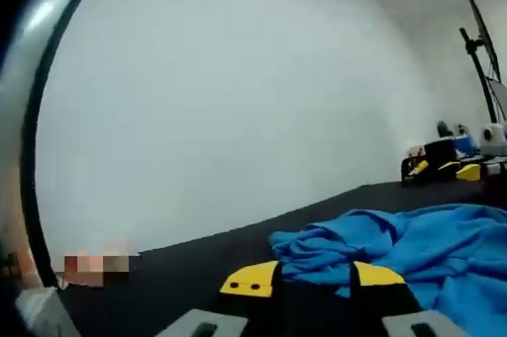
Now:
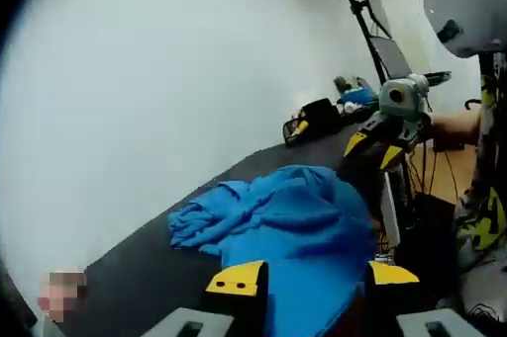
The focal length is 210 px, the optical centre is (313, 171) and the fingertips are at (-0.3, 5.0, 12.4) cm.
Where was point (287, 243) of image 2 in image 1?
[506, 294]
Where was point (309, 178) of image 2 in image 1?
[502, 220]
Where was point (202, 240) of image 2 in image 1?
[341, 281]
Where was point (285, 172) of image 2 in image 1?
[463, 211]
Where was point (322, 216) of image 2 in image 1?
out of view
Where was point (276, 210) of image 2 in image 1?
[488, 254]
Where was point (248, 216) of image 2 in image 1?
[439, 259]
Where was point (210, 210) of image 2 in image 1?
[349, 241]
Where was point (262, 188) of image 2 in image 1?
[436, 224]
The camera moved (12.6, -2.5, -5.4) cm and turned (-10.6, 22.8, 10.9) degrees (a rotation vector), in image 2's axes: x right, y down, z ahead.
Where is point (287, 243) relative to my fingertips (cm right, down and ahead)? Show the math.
In image 1: (506, 294)
Lens distortion: too large to triangulate
Estimated depth ≈ 17.4 cm
Right of the camera ≈ -2.2 cm
Down from the camera ≈ 6.3 cm
From the fingertips = (right, down, depth) - fingertips = (-2.2, 6.3, 17.4) - (-0.3, 5.0, 12.4) = (-1.9, 1.3, 5.0) cm
Is that point where the fingertips would close? no
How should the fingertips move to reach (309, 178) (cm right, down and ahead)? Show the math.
In image 1: (502, 220)
Lens distortion: too large to triangulate
Estimated depth ≈ 25.0 cm
Right of the camera = (x - centre x) * depth / focal length = (309 - 313) * 25.0 / 210 = -0.5 cm
Down from the camera = (y - centre y) * depth / focal length = (178 - 171) * 25.0 / 210 = 0.8 cm
From the fingertips = (right, down, depth) - fingertips = (-0.5, 0.8, 25.0) - (-0.3, 5.0, 12.4) = (-0.2, -4.2, 12.6) cm
Is that point where the fingertips would close? no
